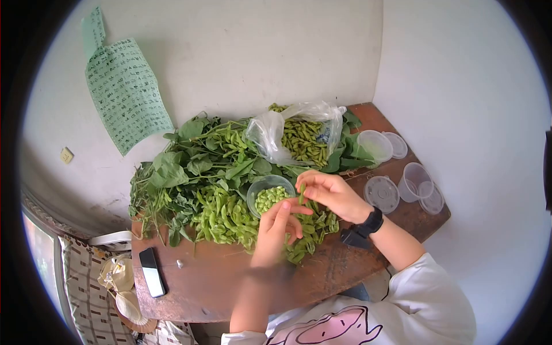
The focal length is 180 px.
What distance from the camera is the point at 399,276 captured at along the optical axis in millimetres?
270

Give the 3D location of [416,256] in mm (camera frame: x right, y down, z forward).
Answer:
(284, 188, 280)

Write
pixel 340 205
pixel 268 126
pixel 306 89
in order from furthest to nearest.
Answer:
pixel 306 89 > pixel 268 126 > pixel 340 205

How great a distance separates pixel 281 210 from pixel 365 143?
34.0cm

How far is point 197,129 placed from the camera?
1.519 feet

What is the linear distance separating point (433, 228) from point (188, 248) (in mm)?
729

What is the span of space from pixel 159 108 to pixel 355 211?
602mm

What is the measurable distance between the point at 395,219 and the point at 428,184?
185 millimetres

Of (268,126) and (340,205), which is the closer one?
(340,205)

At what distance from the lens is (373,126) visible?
60.4 cm

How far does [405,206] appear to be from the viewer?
1.440 feet

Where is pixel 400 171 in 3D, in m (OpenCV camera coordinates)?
(0.371, 0.002, 0.503)

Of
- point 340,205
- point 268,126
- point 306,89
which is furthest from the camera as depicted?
point 306,89

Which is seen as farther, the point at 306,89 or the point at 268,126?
the point at 306,89

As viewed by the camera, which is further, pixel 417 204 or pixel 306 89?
pixel 306 89

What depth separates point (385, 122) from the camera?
2.010 feet

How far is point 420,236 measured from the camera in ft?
1.245

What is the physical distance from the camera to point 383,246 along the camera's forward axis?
0.996 feet

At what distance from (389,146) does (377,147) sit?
1.78 inches

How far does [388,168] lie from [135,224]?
2.963 feet

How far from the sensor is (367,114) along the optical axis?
63.7 cm

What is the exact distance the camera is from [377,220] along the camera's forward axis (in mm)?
297

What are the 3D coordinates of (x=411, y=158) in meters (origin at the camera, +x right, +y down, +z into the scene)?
(0.451, -0.046, 0.529)
